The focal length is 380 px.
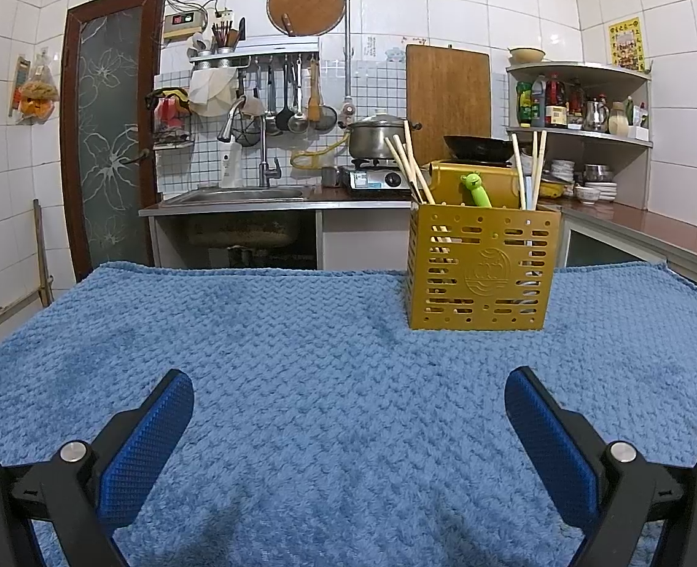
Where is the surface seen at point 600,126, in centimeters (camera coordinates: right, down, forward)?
(112.7, -68.0, 130.9)

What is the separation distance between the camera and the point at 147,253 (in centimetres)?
178.7

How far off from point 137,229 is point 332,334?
5.903 ft

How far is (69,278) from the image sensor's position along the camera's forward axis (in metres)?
1.792

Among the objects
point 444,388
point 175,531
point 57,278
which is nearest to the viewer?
point 175,531

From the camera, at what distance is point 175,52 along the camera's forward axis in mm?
1446

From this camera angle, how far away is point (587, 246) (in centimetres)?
112.1

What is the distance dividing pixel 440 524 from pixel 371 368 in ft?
0.529

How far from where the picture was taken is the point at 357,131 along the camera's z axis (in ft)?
4.376

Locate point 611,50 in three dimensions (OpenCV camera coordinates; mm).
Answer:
(1370, -1182, 1322)

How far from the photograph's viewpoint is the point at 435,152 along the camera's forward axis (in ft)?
5.530

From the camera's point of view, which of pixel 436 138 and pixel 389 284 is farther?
pixel 436 138

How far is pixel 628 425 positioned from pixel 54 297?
2550 millimetres

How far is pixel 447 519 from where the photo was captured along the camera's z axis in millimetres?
173

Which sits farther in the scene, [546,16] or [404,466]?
[546,16]

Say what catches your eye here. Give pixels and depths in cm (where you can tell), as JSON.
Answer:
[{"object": "yellow slotted utensil holder", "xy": [482, 269], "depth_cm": 36.1}, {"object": "sink counter", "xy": [237, 198]}, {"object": "blue towel", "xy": [317, 366], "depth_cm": 32.1}, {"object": "green-handled utensil", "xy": [475, 189], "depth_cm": 39.1}]

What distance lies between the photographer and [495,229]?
1.137 ft

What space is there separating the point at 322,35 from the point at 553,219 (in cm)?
160.4
